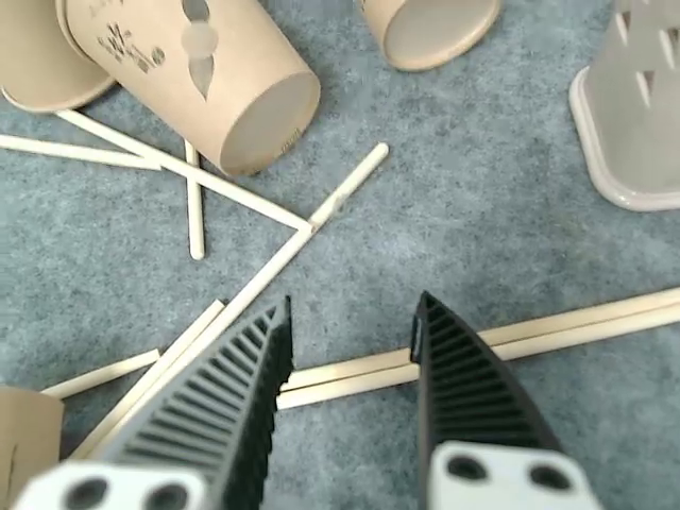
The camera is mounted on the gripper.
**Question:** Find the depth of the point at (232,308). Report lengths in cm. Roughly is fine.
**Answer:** 19

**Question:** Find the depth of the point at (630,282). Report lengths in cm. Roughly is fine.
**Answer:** 17

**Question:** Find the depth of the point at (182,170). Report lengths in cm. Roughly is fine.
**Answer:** 21

